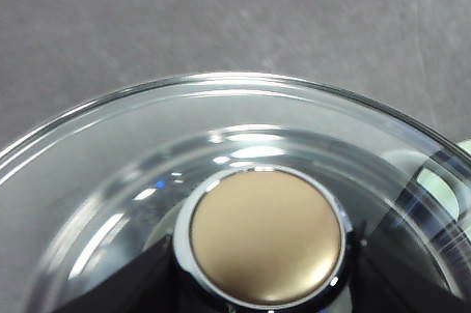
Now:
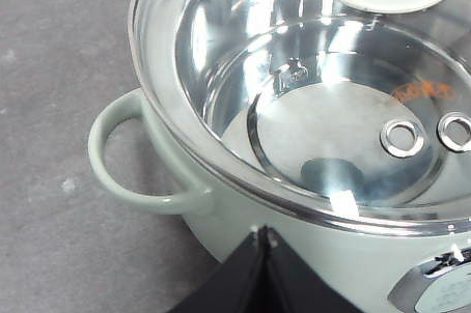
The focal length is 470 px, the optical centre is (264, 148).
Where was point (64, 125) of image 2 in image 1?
out of view
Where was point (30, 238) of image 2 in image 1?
out of view
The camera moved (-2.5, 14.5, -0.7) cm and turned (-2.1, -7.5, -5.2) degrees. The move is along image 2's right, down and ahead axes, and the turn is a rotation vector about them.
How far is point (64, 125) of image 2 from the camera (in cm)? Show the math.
In image 1: out of view, so can't triangulate
Depth by eye ≈ 38.6 cm
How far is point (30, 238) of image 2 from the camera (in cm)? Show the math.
In image 1: out of view, so can't triangulate
Depth by eye ≈ 33.1 cm
